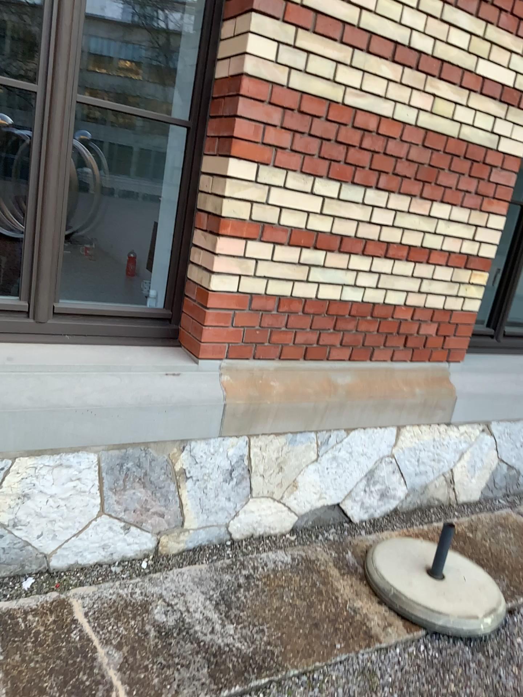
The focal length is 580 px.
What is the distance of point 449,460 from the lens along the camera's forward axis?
125 inches

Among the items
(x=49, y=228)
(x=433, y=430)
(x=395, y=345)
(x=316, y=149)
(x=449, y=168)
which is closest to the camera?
(x=49, y=228)

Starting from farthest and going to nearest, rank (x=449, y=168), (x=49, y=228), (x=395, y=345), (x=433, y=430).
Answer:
1. (x=433, y=430)
2. (x=395, y=345)
3. (x=449, y=168)
4. (x=49, y=228)

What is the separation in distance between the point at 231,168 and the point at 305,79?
17.3 inches

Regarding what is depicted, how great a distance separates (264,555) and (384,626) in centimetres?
57

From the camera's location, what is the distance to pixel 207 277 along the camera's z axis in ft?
7.60

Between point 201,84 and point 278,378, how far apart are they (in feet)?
4.01

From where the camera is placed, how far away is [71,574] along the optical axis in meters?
2.20

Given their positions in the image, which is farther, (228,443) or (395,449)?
(395,449)

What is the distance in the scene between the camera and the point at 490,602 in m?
2.40

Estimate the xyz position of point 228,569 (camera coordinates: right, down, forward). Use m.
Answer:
(-0.13, 0.95, 2.41)

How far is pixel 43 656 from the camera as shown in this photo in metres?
1.83

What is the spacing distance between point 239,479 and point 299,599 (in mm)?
531

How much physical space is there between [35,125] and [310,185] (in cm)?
104

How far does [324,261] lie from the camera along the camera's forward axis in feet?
8.07

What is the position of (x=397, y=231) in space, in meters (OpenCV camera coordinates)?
(0.62, -0.49, 2.61)

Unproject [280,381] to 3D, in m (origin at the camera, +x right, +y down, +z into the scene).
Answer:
(0.09, 0.17, 2.50)

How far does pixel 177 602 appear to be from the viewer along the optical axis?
217 cm

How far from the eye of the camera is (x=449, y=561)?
2578mm

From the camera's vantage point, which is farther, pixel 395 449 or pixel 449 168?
pixel 395 449

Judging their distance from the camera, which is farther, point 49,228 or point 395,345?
point 395,345

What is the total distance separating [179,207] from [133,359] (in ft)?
2.17

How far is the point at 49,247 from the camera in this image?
6.97 ft
